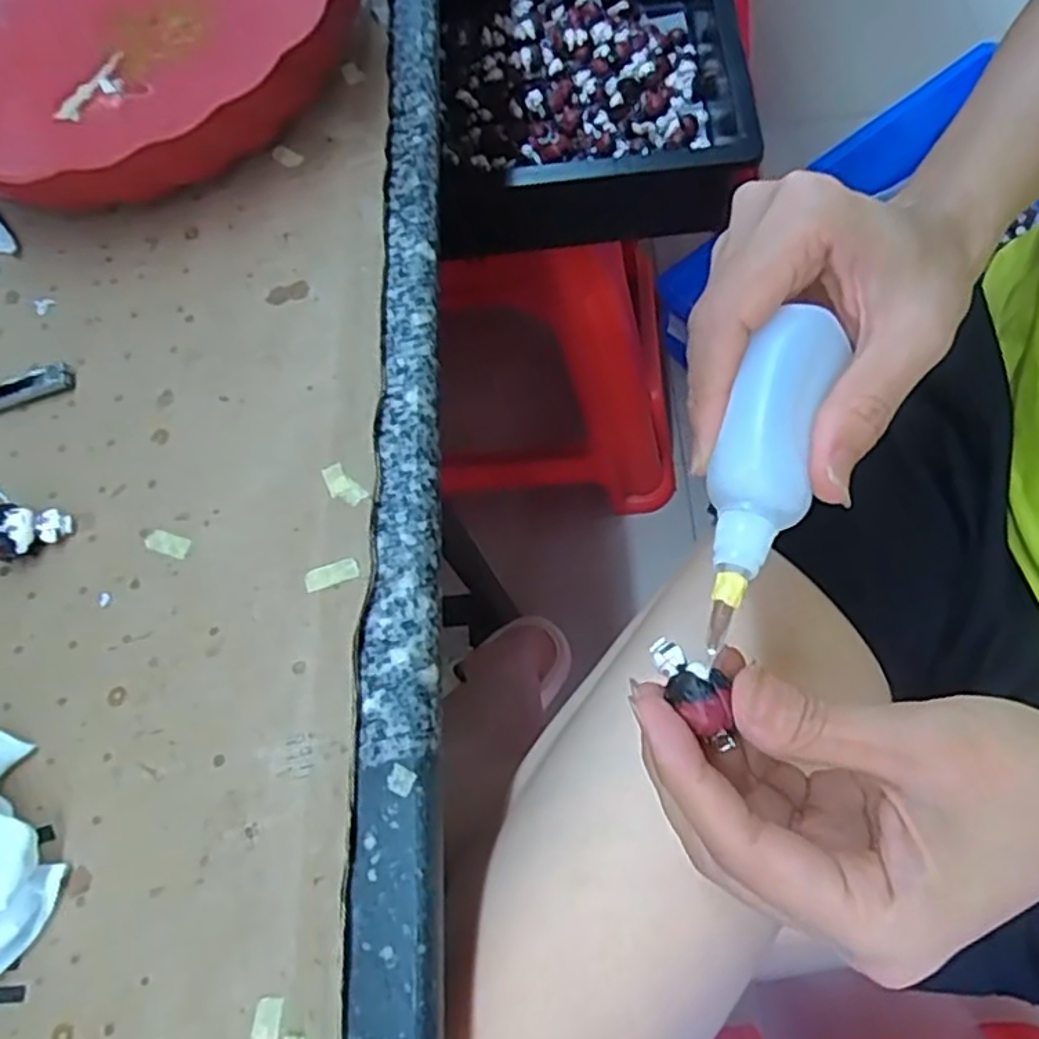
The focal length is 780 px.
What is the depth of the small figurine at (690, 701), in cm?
21.1
